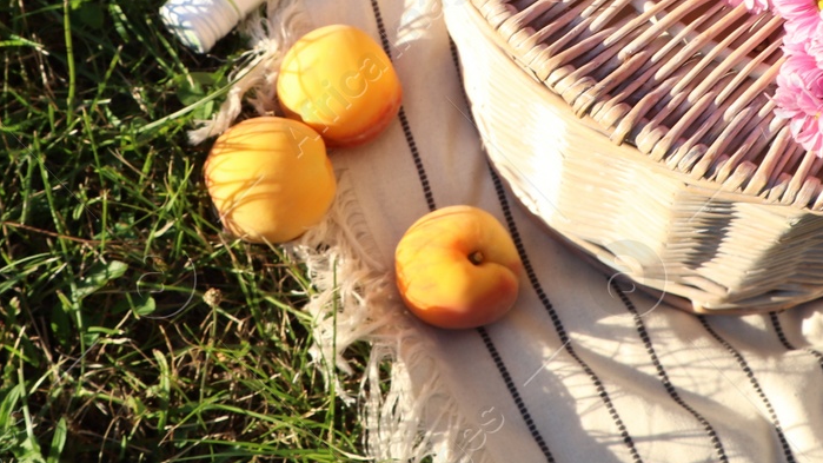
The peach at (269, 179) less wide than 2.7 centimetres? Nope.
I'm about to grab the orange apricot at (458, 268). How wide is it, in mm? Roughly 57 millimetres.
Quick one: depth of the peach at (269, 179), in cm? Roughly 85.3 centimetres.
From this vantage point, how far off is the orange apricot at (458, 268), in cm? Roughly 84.5 centimetres.
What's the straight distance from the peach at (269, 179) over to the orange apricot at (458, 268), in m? Roughly 0.091 metres.
